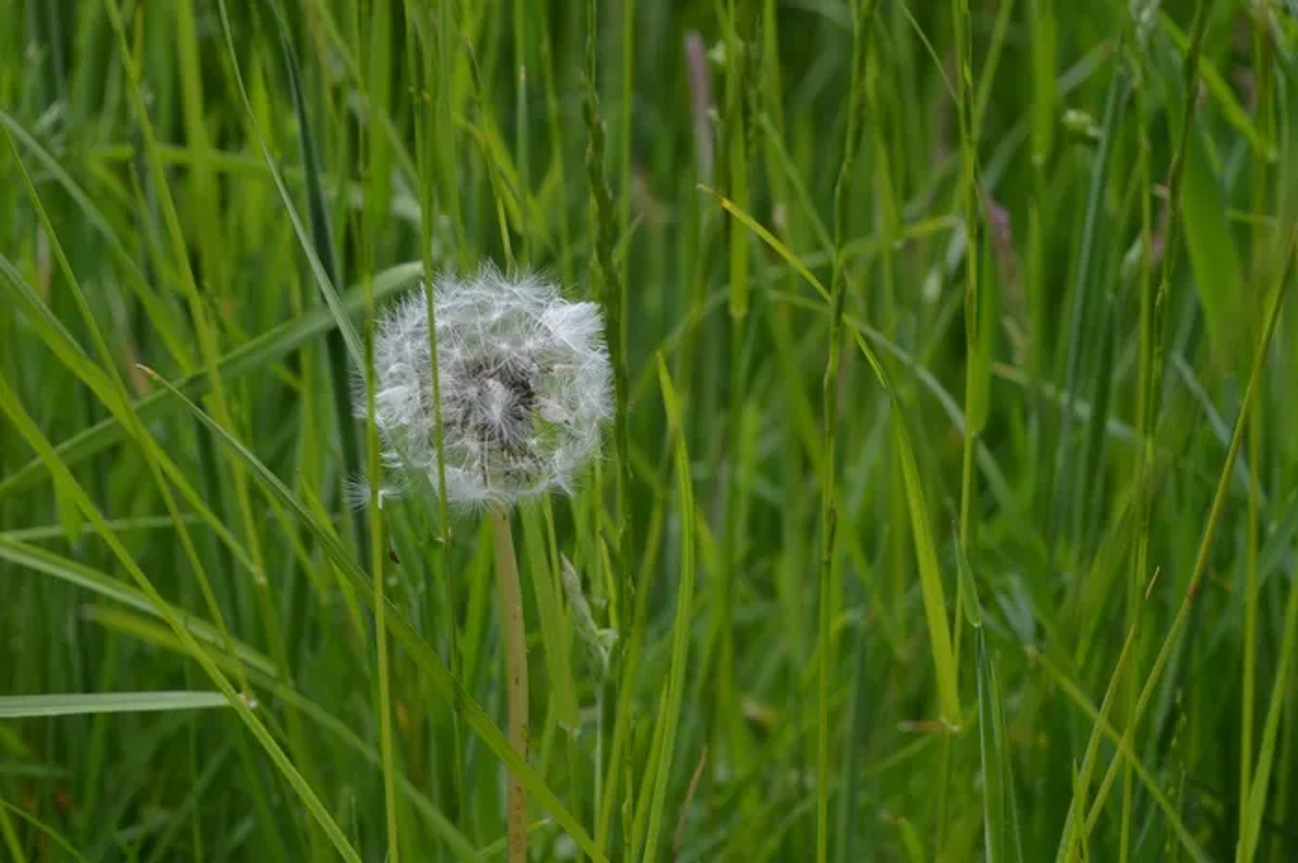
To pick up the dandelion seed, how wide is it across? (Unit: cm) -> 4.4
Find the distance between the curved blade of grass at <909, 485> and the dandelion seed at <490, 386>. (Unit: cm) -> 7.4
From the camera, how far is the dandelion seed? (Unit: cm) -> 42.2
